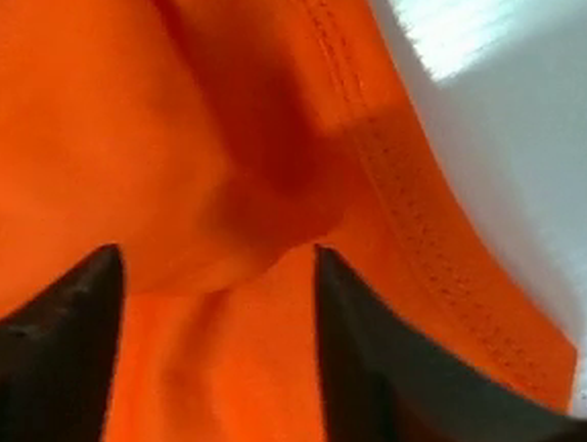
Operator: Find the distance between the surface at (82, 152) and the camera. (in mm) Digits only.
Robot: 178
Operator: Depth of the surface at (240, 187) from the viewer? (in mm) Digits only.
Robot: 177
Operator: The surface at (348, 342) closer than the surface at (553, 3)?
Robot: yes
